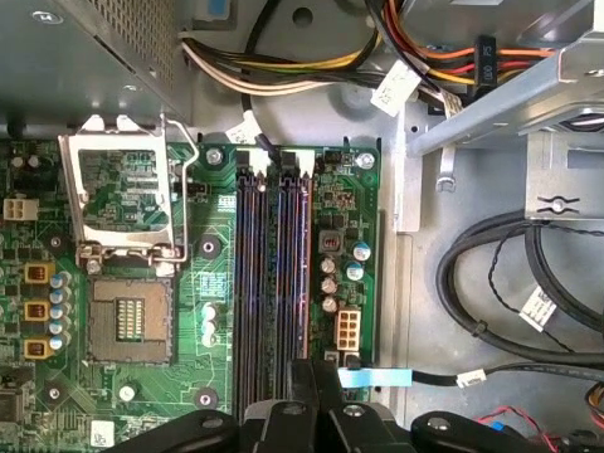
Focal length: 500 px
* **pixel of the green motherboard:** [0, 308]
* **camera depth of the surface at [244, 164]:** 218 mm
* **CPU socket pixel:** [131, 308]
